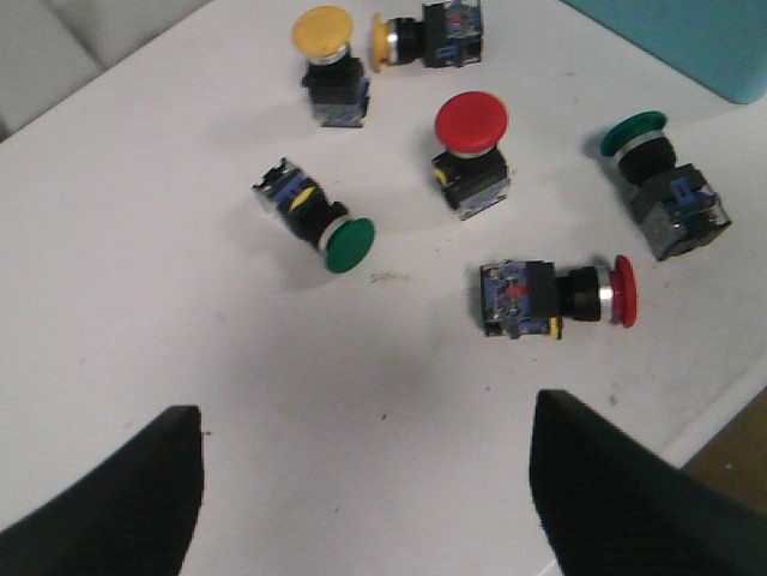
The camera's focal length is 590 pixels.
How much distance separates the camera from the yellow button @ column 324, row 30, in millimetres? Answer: approx. 352 mm
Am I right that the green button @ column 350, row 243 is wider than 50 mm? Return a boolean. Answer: false
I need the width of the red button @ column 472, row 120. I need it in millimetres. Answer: approx. 37 mm
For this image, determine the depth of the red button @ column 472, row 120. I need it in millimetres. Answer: approx. 308 mm
